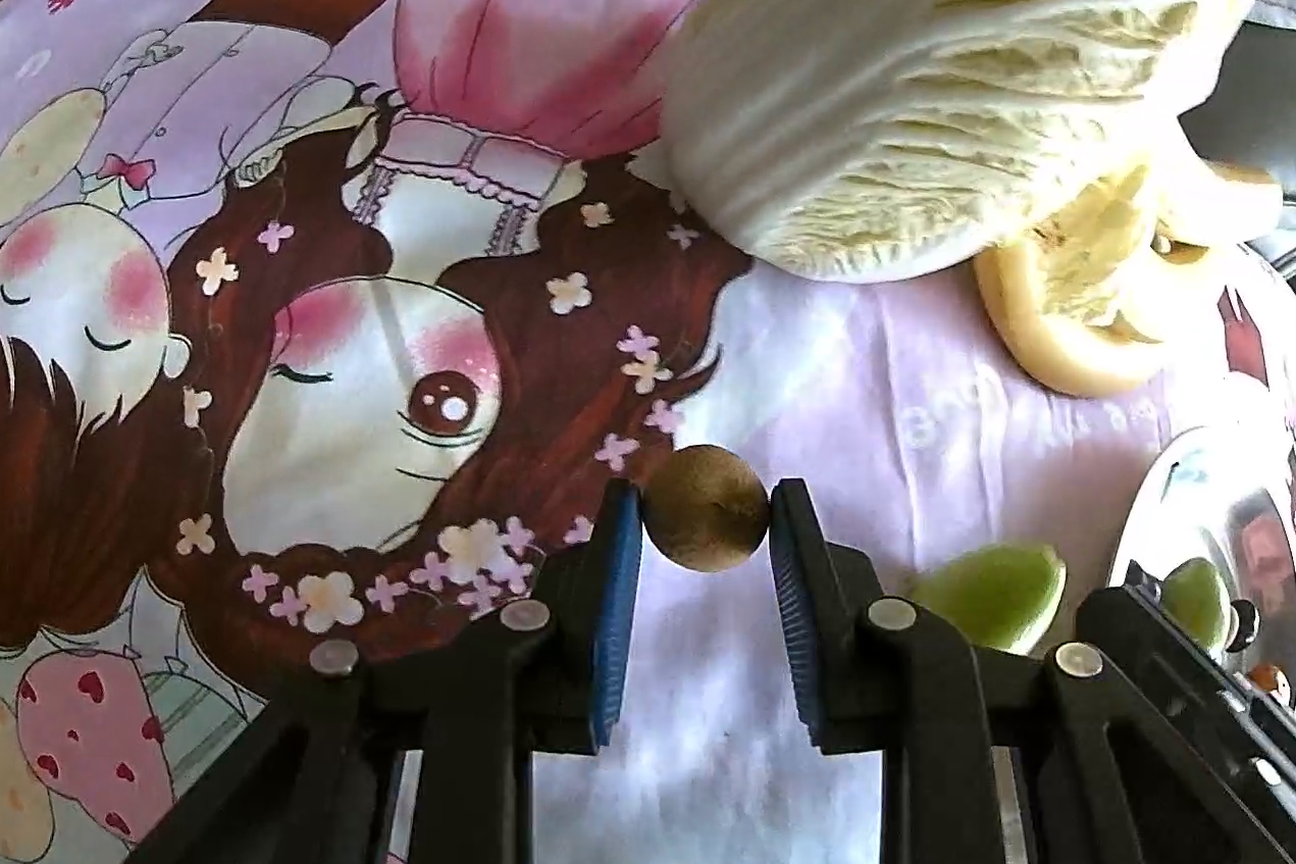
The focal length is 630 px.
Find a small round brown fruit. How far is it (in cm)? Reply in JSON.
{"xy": [704, 495], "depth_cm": 11.6}
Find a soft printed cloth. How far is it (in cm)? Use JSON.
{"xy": [302, 274], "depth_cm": 15.6}
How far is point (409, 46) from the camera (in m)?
0.200
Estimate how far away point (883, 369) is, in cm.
20.6
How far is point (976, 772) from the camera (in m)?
0.049
